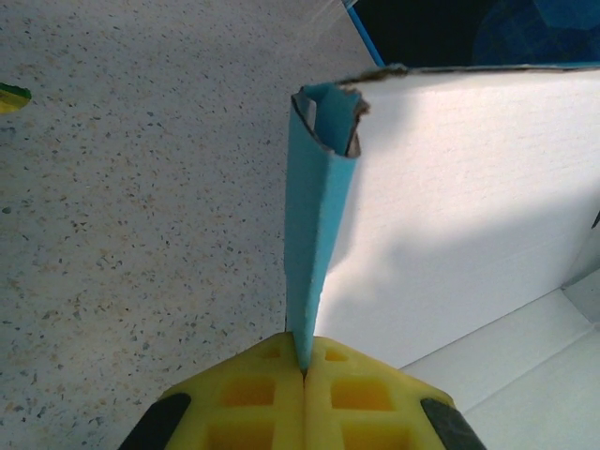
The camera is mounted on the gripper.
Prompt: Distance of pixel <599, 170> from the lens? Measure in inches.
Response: 5.9 inches

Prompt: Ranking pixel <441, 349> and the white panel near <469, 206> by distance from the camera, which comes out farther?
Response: Pixel <441, 349>

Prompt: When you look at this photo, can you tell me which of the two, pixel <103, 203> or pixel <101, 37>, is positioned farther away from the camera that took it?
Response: Pixel <101, 37>

